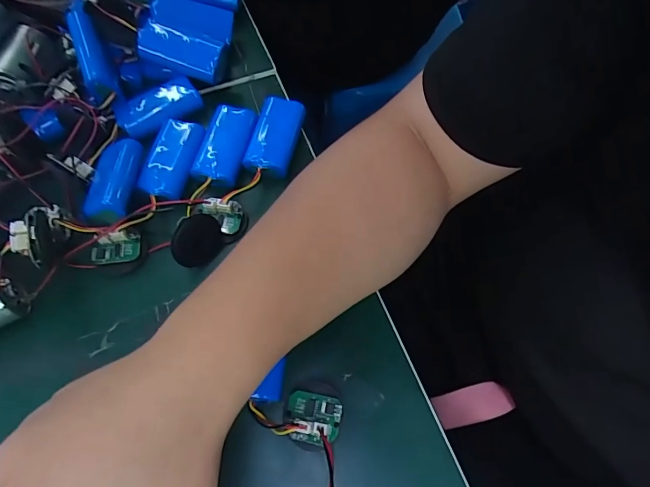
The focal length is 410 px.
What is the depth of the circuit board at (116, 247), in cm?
28.7
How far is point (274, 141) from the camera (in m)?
0.320
